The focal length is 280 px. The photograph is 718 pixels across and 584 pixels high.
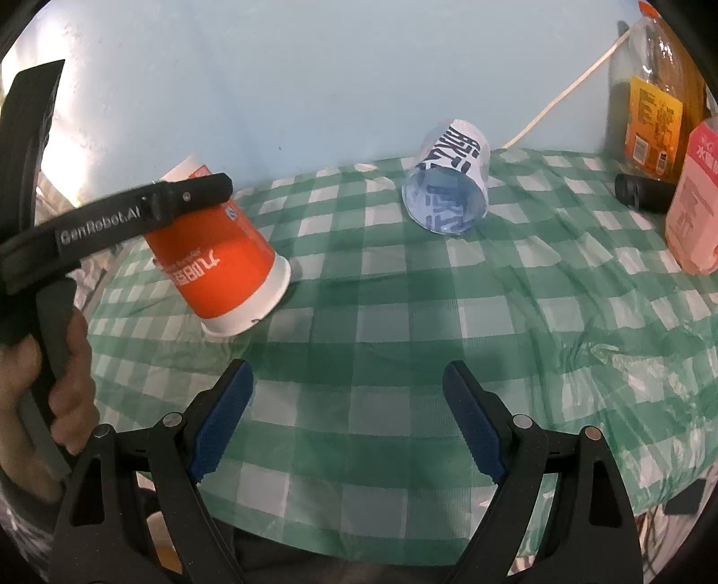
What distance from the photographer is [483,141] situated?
8.05 inches

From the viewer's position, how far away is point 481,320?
167mm

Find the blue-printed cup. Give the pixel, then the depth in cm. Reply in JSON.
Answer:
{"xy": [448, 189], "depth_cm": 21.0}

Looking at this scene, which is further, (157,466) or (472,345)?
(472,345)

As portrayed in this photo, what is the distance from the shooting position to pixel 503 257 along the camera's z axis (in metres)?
0.19

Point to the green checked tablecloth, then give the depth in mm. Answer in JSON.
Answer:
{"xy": [403, 314], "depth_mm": 186}

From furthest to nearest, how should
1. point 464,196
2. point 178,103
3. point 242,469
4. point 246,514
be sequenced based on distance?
point 178,103 > point 464,196 > point 242,469 > point 246,514

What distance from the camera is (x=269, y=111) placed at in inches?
11.58

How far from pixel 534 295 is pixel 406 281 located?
96 millimetres

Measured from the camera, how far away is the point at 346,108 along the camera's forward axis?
287 mm

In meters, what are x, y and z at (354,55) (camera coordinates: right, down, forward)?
(0.005, -0.267, 0.229)

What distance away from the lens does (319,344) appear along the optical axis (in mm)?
190

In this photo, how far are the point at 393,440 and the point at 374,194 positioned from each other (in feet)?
0.78

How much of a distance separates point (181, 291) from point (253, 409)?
0.09 m

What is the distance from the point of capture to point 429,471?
12.0cm

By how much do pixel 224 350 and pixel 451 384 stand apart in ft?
0.59

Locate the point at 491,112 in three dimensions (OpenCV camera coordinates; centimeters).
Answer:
(17.4, -21.9, 25.5)

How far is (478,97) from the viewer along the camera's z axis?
0.24 m

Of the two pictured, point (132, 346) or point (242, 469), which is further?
point (132, 346)
